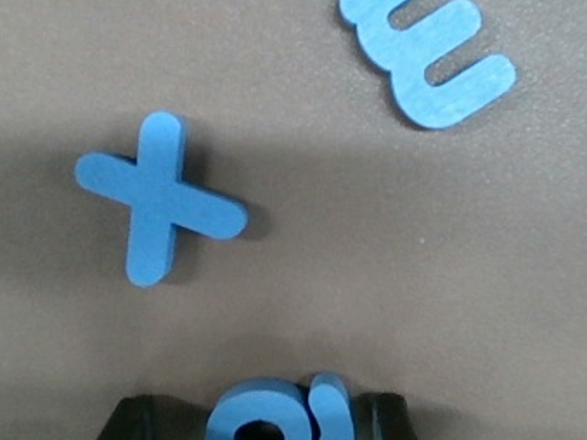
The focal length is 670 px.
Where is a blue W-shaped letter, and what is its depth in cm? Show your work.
Pixel: (411, 51)
Opposite edges: (380, 67), (477, 7)
Size in the image = √((477 - 380)² + (67 - 7)²) = 114 px
True size ≈ 2.3 cm
Distance = focal length · true size / size in the image = 670 · 2.3 / 114 = 13.5 cm
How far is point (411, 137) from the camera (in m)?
0.146
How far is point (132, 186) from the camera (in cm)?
14.2
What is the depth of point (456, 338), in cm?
14.9
